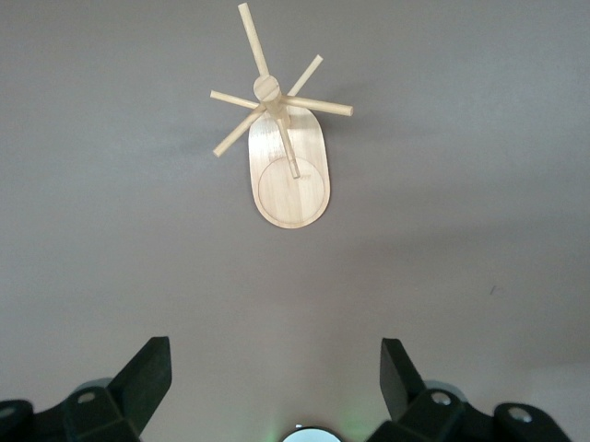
The spot at 426,108 lies at roughly sixty-two centimetres from the camera.
The spot at 115,54 lies at roughly sixty-one centimetres from the camera.
The spot at 206,283 lies at roughly sixty-eight centimetres from the camera.
The spot at 490,71 lies at roughly sixty centimetres from the camera.
The spot at 70,212 lies at roughly sixty-six centimetres from the camera.
